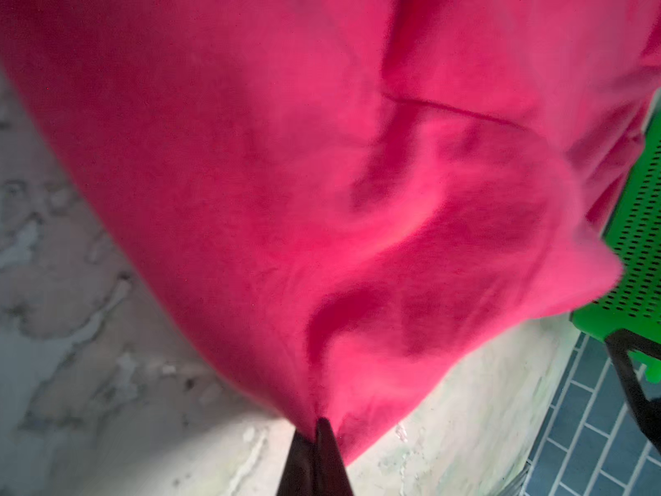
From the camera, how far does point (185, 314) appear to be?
7.0 cm

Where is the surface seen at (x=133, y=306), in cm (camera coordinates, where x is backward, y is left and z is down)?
(-6.4, 4.9, 1.4)

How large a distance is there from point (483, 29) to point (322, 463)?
4.81 inches

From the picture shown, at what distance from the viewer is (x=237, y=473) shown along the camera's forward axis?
9.4 centimetres

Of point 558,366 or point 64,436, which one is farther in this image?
point 558,366

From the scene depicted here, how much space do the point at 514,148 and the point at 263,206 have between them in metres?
0.09

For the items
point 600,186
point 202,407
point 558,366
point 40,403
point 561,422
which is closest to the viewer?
point 40,403

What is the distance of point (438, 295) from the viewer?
107mm

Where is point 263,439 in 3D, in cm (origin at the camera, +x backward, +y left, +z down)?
(-9.9, 2.5, 6.8)

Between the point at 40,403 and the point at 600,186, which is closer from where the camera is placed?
the point at 40,403

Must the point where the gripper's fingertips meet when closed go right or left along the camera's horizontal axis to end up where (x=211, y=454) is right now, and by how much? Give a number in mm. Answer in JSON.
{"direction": "left", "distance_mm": 32}

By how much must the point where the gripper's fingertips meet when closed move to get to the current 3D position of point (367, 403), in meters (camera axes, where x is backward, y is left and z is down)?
(-0.019, -0.022, 0.001)

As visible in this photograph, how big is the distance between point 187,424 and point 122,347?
0.03m

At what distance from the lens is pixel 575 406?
1.935 ft

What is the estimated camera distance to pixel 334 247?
89 mm

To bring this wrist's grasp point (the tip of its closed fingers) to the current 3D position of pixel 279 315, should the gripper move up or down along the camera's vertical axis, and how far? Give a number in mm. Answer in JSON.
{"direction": "up", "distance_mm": 38}

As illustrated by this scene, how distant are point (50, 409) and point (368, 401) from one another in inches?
3.87

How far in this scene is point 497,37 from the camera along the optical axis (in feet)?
0.30

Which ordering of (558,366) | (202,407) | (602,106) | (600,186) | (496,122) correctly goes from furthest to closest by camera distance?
(558,366), (600,186), (602,106), (496,122), (202,407)

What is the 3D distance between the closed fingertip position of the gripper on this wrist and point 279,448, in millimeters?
26

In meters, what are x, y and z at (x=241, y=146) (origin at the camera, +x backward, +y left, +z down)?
(-0.068, 0.022, -0.022)

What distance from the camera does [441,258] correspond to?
0.11 m

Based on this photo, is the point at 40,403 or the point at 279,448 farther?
the point at 279,448

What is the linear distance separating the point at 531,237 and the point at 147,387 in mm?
137

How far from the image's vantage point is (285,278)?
83 mm

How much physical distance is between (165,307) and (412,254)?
0.08m

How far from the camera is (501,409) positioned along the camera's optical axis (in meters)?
0.33
